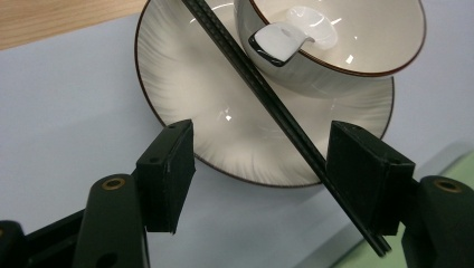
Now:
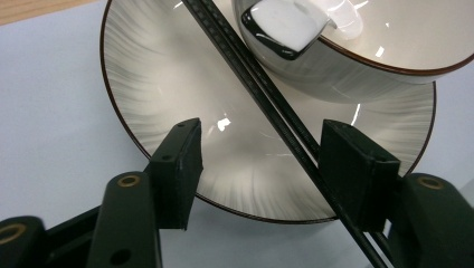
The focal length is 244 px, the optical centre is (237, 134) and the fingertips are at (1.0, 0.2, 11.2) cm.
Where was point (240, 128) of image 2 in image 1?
[242, 119]
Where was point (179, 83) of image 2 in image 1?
[191, 83]
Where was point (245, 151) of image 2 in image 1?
[246, 136]
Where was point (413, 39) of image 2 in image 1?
[375, 48]
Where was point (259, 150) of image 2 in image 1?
[258, 135]
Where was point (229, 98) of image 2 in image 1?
[232, 95]
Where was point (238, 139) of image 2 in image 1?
[240, 126]
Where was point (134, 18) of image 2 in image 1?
[157, 33]
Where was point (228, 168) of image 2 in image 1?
[233, 149]
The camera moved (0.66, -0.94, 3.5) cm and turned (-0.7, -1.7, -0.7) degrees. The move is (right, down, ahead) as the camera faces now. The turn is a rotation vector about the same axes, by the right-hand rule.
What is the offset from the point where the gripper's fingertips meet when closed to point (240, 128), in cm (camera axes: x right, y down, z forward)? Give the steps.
In image 1: (242, 119)
Lens distortion: small
Corrected for the turn = (242, 119) rotated by (0.7, 1.7, 0.7) degrees = (249, 116)
Shift in y = 116 - 128 = -12 px
Pixels from centre = 116 - 134 = -18 px
Depth = (focal length * move down - pixels from centre * move ahead) / shift = (244 * (-0.94) - (-18) * 3.5) / (-12) = (-229.36 - (-63)) / (-12) = -166.36 / (-12) = 13.9 cm
Right of the camera = (x - centre x) * depth / focal length = (240 - 237) * 13.9 / 244 = 0.2 cm
Down from the camera = (y - centre y) * depth / focal length = (128 - 134) * 13.9 / 244 = -0.3 cm
Offset = (right, down, depth) - fingertips = (0.2, -0.3, 13.9) - (1.0, 0.2, 11.2) = (-0.8, -0.5, 2.7) cm
Would closing now pinch that exact spot? no
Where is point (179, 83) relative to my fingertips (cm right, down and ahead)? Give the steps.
In image 1: (191, 83)
Lens distortion: small
Corrected for the turn = (191, 83) rotated by (0.7, 1.7, 0.7) degrees = (199, 80)
Shift in x = 199 - 179 = 20 px
Pixels from centre = 199 - 237 = -38 px
Depth = (focal length * move right - pixels from centre * move ahead) / shift = (244 * 0.66 - (-38) * 3.5) / 20 = (161.04 - (-133)) / 20 = 294.04 / 20 = 14.7 cm
Right of the camera = (x - centre x) * depth / focal length = (179 - 237) * 14.7 / 244 = -3.5 cm
Down from the camera = (y - centre y) * depth / focal length = (83 - 134) * 14.7 / 244 = -3.1 cm
Offset = (right, down, depth) - fingertips = (-3.5, -3.1, 14.7) - (1.0, 0.2, 11.2) = (-4.5, -3.3, 3.5) cm
Would closing now pinch that exact spot? no
